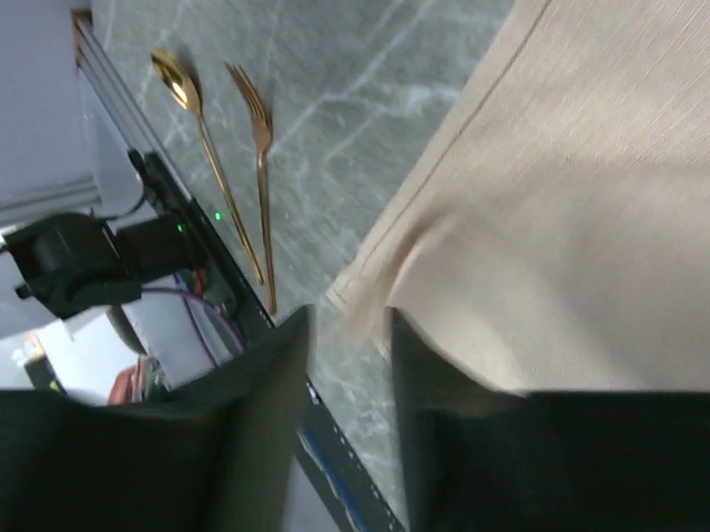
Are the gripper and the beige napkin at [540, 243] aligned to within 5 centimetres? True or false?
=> False
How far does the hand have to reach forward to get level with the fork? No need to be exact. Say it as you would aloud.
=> Eighteen centimetres
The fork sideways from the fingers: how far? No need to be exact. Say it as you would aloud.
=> Seven centimetres left
